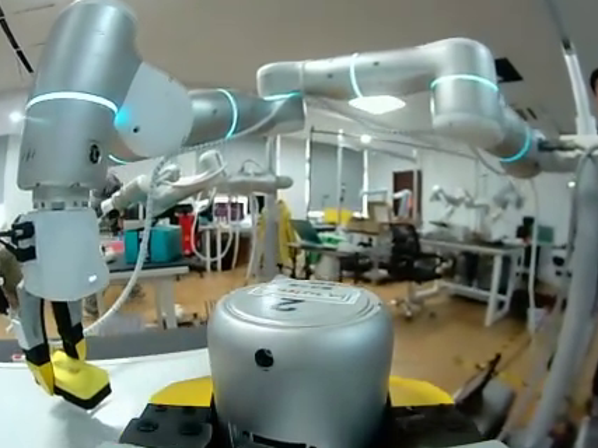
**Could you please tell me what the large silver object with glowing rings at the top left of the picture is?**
It is a robotic arm.

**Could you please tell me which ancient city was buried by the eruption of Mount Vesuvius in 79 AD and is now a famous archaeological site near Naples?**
Pompeii

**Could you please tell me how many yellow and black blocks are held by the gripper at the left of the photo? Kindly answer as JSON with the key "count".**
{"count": 1}

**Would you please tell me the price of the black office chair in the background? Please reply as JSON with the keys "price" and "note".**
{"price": null, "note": "The price of the chair can't be told from the photo."}

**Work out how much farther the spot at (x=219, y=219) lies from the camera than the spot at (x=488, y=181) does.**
Something like 3.7 ft.

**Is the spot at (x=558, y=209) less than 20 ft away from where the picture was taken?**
yes

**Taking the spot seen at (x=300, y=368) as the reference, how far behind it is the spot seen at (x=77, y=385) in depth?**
Close to 0.5 ft.

